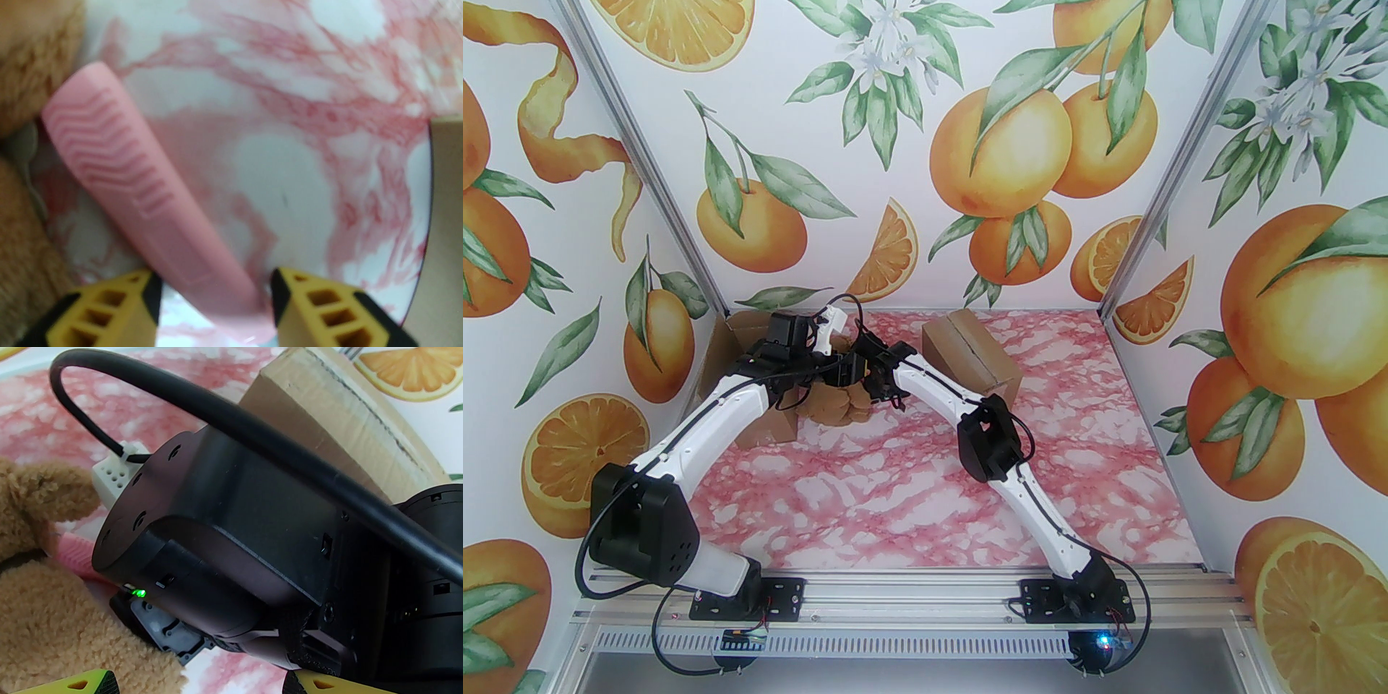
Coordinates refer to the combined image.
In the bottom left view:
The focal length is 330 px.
Along where the gripper points, the separation between its tips and the closed box located at 347,423 is 0.167 m.
From the end effector fingertips to the plush dog located at 21,585 it is 0.120 m.
The left/right displacement of the closed box located at 347,423 relative to the tool tip is 0.127 m right.
